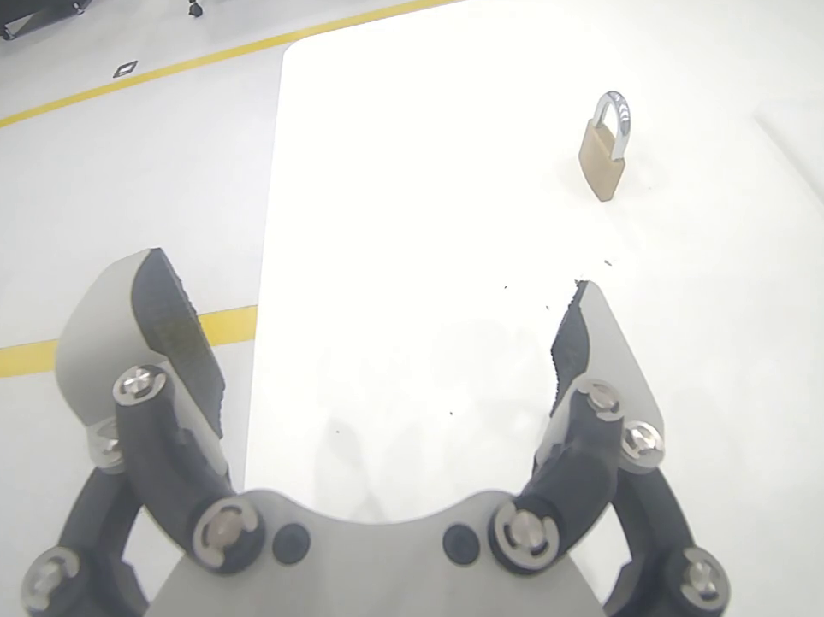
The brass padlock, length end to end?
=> 6.4 cm.
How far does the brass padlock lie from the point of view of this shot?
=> 25.7 cm.
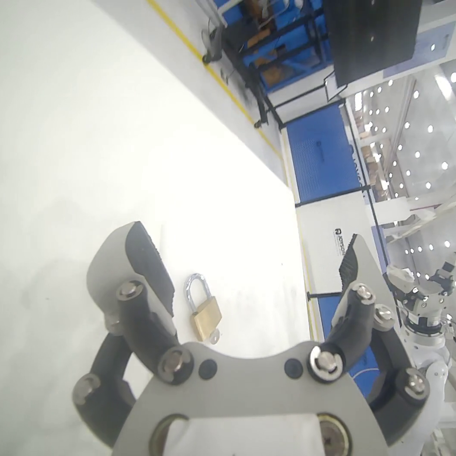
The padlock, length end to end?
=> 9.3 cm.
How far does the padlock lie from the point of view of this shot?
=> 26.7 cm.
